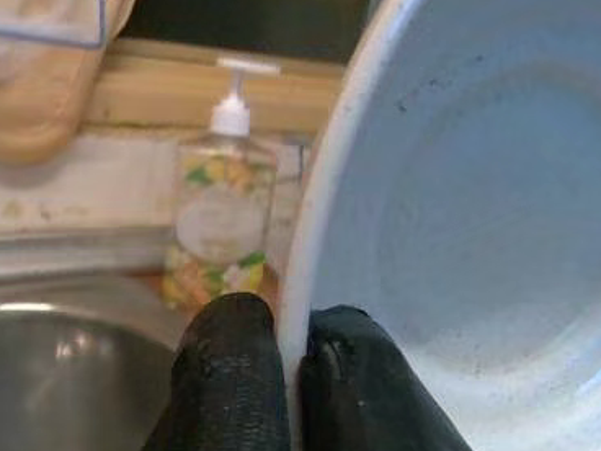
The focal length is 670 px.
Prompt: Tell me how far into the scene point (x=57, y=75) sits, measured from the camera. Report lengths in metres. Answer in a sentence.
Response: Seen from the camera, point (x=57, y=75) lies at a depth of 0.496 m.

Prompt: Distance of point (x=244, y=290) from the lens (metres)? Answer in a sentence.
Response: The distance from the camera to point (x=244, y=290) comes out to 0.506 m.

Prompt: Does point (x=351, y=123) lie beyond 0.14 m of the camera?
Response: no

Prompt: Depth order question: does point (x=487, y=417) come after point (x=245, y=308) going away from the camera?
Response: yes

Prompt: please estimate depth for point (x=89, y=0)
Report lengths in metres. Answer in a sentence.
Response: Point (x=89, y=0) has a depth from the camera of 0.475 m.

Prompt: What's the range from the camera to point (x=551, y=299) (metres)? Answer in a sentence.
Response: The distance from the camera to point (x=551, y=299) comes out to 0.156 m.

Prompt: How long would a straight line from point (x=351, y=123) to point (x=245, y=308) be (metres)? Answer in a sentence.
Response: The real-world distance between point (x=351, y=123) and point (x=245, y=308) is approximately 0.028 m.

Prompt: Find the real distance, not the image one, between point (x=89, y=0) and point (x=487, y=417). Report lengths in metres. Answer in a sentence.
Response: Taking depth into account, point (x=89, y=0) and point (x=487, y=417) are 0.431 m apart.

